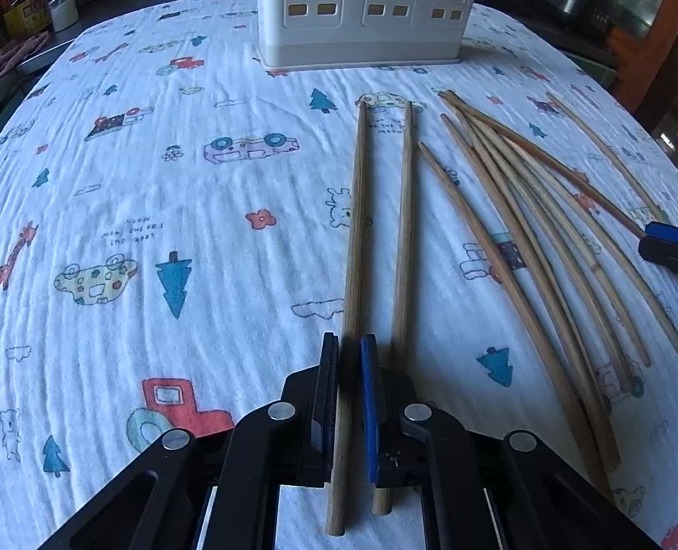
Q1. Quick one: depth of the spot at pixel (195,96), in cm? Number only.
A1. 21.5

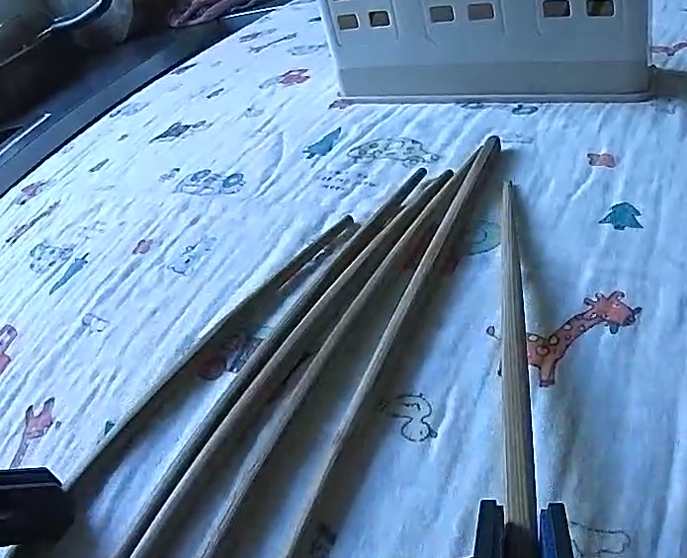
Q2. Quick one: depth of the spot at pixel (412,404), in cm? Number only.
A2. 17.4

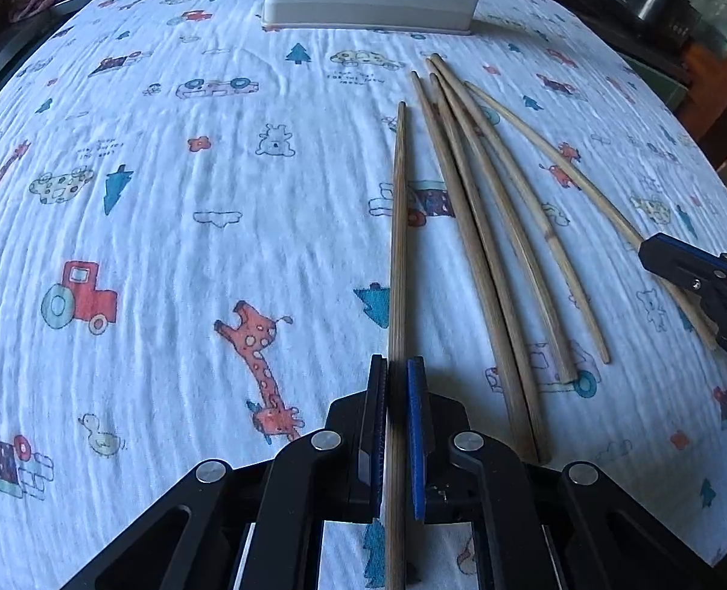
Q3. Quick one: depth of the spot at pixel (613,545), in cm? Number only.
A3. 4.0

